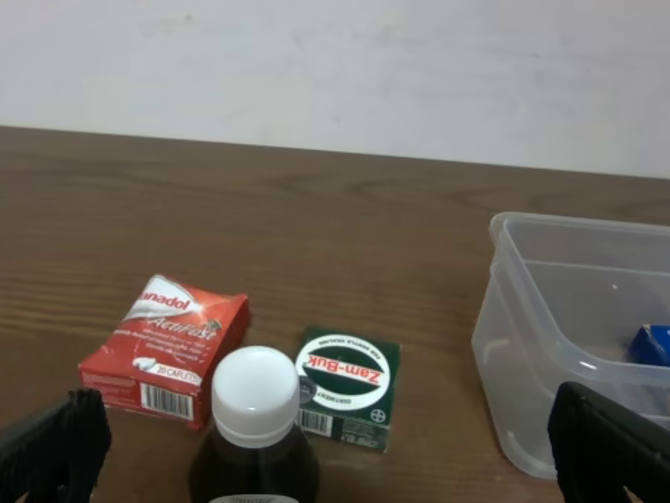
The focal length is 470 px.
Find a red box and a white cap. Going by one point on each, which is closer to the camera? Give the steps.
Red box: pixel (149, 371), depth ≈ 25.4 cm
White cap: pixel (254, 382), depth ≈ 15.9 cm
Compare the depths: 15.9 < 25.4
Answer: white cap
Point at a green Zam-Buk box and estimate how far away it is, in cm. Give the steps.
Position in the image: (347, 363)
Opposite edges: (334, 438), (355, 336)
Size in pixels = √((355 - 334)² + (438 - 336)²) = 104 px
True size ≈ 6.2 cm
Distance from the camera = focal length · true size / size in pixels = 470 · 6.2 / 104 = 28.0 cm
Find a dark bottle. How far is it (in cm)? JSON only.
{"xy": [254, 464], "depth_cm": 16.4}
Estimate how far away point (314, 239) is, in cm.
43.7
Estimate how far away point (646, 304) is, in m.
0.329
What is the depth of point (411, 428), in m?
0.277
